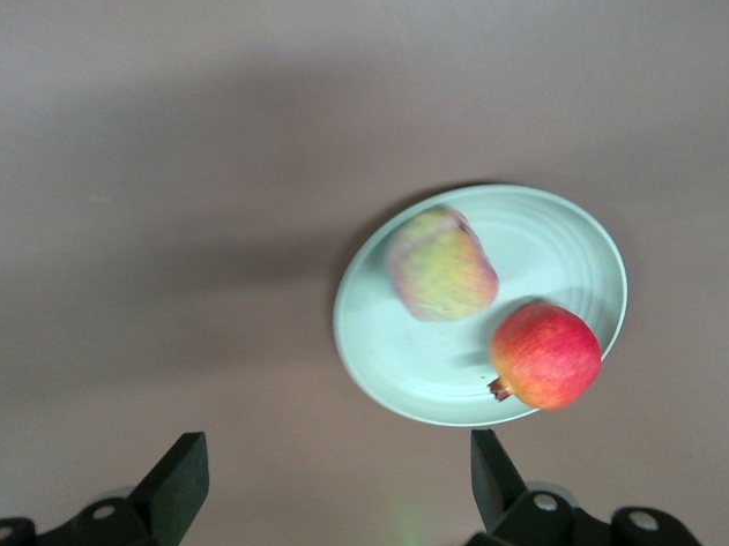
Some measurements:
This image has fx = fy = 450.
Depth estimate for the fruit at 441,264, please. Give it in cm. about 26.6 centimetres
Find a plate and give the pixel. 551,245
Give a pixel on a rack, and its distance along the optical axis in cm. I can't see the rack here.
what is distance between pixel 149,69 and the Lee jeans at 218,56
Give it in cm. I'd need a view that shows the Lee jeans, and this one doesn't.
